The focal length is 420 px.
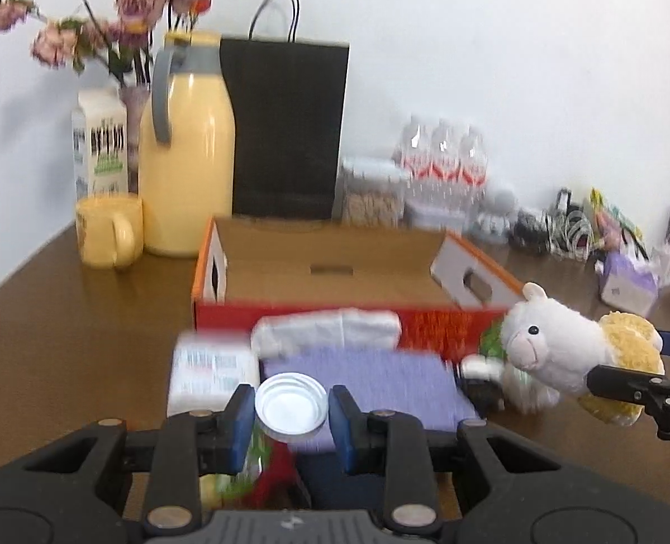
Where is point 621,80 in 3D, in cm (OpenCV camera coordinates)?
(73.3, -48.6, 78.8)

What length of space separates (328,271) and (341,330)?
26.1 centimetres

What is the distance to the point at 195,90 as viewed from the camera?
487 mm

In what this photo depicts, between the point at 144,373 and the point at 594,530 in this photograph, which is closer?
the point at 594,530

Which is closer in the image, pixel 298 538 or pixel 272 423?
pixel 298 538

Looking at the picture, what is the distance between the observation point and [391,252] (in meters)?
0.57

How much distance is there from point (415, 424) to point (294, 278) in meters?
0.44

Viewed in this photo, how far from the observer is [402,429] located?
0.09m

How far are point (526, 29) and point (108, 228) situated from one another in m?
0.89

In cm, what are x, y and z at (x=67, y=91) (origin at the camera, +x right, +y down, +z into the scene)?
(-51.4, -36.7, 64.5)

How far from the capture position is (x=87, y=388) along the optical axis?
28.6cm

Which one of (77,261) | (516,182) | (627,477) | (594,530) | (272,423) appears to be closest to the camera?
(594,530)

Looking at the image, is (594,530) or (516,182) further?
(516,182)

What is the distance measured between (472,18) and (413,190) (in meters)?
0.39

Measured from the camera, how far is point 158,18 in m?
0.49

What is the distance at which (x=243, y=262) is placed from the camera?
53.2 cm

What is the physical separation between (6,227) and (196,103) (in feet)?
1.99

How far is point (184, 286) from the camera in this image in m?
0.47

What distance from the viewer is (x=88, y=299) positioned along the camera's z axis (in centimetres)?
41.2

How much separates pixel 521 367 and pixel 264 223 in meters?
0.37

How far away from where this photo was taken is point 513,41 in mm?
734

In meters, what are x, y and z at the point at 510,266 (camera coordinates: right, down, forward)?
(0.316, -0.013, 0.705)

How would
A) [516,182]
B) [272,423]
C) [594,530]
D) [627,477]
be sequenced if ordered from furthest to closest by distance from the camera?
[516,182]
[627,477]
[272,423]
[594,530]
